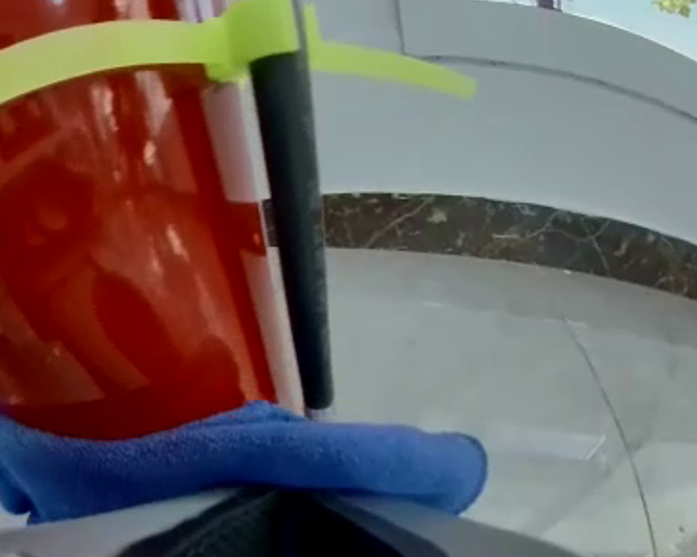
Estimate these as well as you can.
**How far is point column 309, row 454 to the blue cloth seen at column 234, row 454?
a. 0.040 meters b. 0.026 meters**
b

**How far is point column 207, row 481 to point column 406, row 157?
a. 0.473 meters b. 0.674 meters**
a

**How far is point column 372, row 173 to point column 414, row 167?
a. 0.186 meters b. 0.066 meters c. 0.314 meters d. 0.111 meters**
b

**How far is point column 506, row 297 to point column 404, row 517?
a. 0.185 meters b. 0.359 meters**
b

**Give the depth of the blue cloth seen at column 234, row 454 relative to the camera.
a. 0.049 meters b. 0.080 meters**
b

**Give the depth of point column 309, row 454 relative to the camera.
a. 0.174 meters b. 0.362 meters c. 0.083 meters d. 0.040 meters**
c

